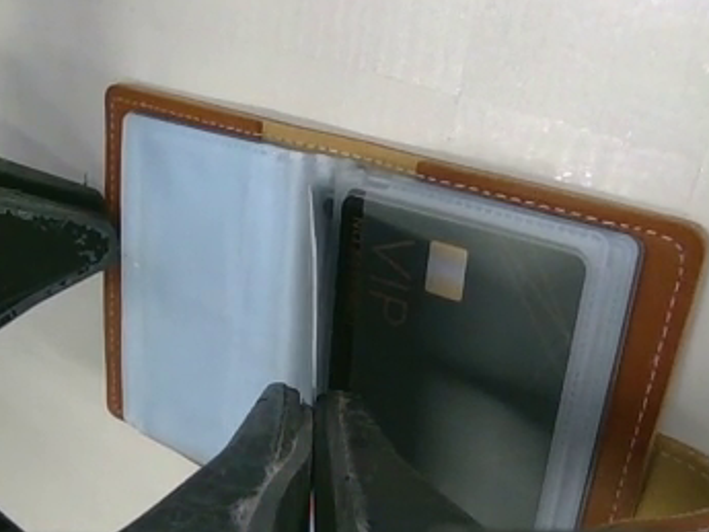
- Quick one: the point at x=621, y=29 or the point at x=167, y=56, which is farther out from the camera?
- the point at x=167, y=56
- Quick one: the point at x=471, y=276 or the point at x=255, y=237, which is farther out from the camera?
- the point at x=255, y=237
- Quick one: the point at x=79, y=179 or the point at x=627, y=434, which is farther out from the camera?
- the point at x=79, y=179
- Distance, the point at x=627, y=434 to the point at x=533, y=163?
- 55 millimetres
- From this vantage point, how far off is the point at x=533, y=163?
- 156 millimetres
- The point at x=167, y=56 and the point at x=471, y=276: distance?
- 97 millimetres
